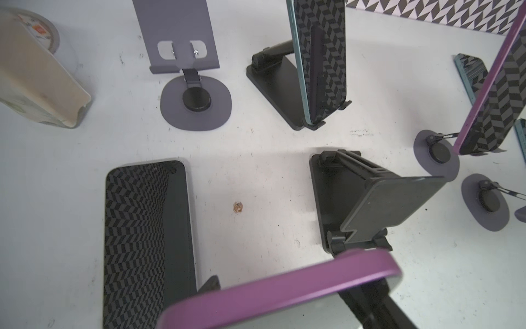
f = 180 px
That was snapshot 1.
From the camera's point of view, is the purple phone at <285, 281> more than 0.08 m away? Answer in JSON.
{"value": false}
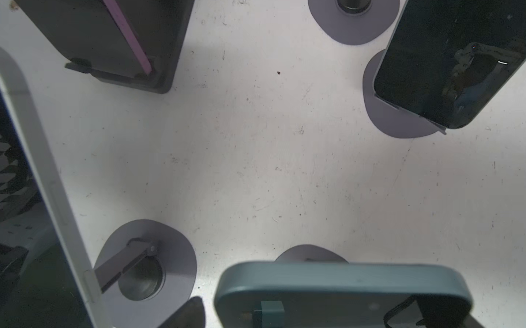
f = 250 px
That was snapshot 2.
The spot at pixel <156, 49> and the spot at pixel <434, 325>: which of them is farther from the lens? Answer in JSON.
{"value": "spot at pixel <156, 49>"}
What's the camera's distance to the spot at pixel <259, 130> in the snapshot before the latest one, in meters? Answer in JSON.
{"value_m": 0.245}
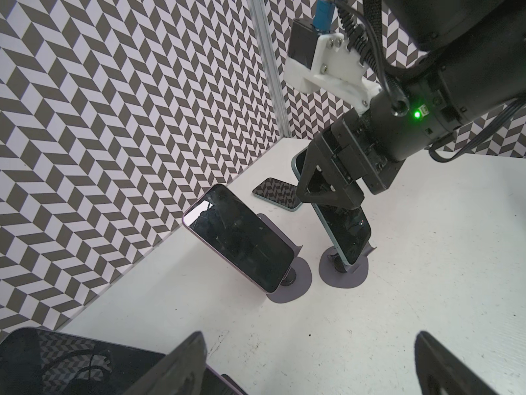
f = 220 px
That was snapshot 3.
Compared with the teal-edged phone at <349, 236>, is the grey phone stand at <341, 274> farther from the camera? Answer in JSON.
{"value": true}
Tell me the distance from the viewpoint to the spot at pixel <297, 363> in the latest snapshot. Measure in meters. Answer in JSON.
{"value_m": 0.269}
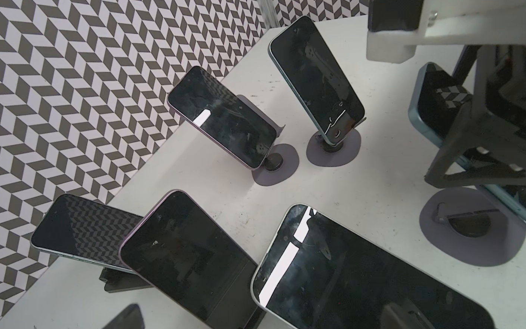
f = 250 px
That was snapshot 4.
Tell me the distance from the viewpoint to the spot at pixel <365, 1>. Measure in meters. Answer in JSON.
{"value_m": 0.683}
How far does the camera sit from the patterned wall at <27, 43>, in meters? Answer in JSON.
{"value_m": 0.424}
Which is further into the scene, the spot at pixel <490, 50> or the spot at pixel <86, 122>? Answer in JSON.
{"value": "spot at pixel <86, 122>"}
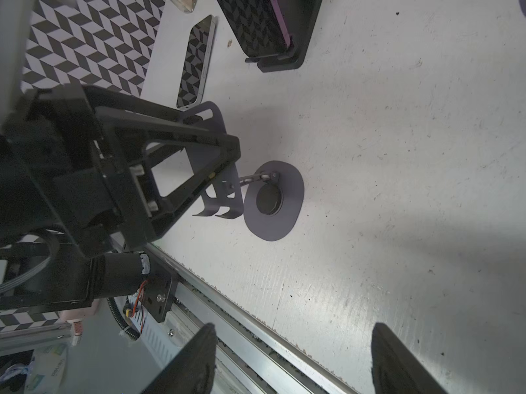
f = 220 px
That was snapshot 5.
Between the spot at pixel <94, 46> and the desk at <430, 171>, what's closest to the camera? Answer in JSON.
{"value": "desk at <430, 171>"}
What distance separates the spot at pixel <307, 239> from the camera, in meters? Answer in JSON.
{"value_m": 0.203}
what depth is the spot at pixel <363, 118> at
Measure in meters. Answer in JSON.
{"value_m": 0.187}
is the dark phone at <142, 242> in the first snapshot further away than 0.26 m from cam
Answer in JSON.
{"value": false}
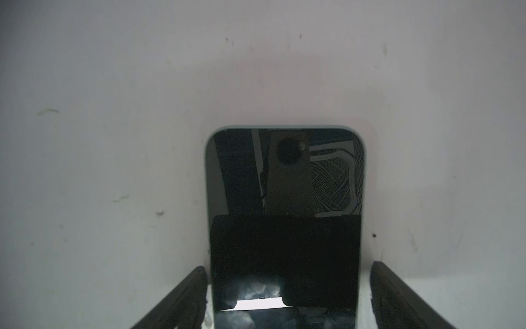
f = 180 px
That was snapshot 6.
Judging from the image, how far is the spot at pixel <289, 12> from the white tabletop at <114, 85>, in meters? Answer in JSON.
{"value_m": 0.089}
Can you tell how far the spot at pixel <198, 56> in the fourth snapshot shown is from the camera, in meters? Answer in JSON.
{"value_m": 0.685}
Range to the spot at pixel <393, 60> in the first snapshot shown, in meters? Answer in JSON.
{"value_m": 0.365}
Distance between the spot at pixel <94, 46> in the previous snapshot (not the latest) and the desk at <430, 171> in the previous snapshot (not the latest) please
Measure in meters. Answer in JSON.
{"value_m": 0.694}
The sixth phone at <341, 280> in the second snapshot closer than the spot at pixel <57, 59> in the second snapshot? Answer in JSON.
{"value": true}
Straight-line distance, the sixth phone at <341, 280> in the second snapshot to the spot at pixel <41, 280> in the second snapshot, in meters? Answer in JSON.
{"value_m": 0.135}
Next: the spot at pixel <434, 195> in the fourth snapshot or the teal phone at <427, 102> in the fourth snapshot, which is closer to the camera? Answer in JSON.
{"value": "teal phone at <427, 102> in the fourth snapshot"}
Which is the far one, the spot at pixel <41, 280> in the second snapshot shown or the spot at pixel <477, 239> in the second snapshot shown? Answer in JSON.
{"value": "spot at pixel <477, 239> in the second snapshot shown"}
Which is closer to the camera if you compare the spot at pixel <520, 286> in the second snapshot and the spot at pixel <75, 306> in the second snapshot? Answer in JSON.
{"value": "spot at pixel <75, 306> in the second snapshot"}
